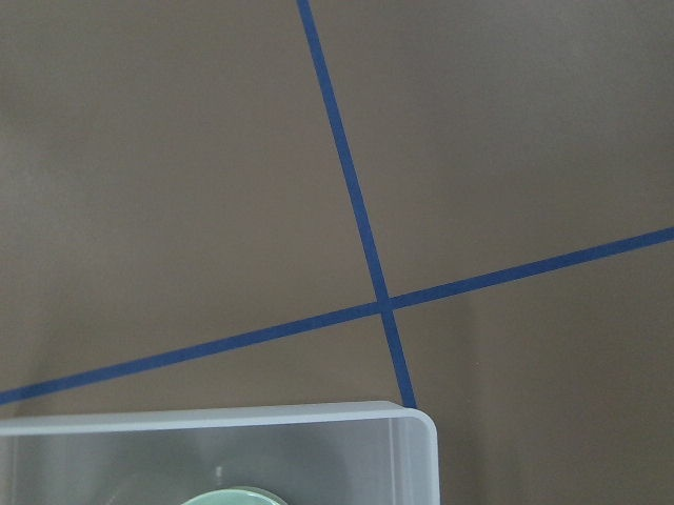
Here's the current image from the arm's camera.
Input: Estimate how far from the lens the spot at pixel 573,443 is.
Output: 37.3 cm.
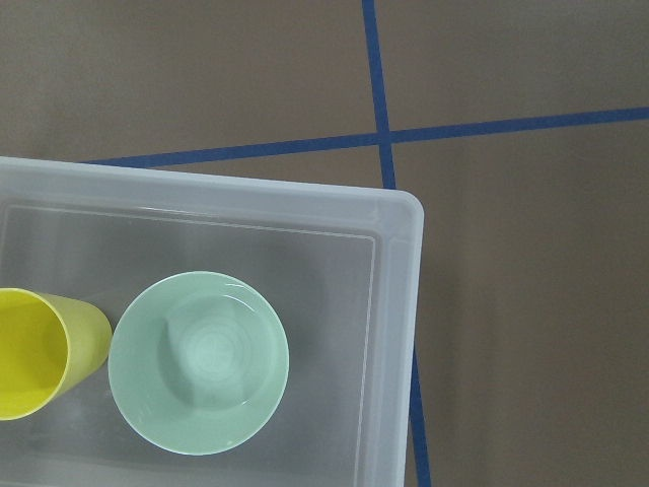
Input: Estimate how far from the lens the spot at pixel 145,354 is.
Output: 34.5 cm.
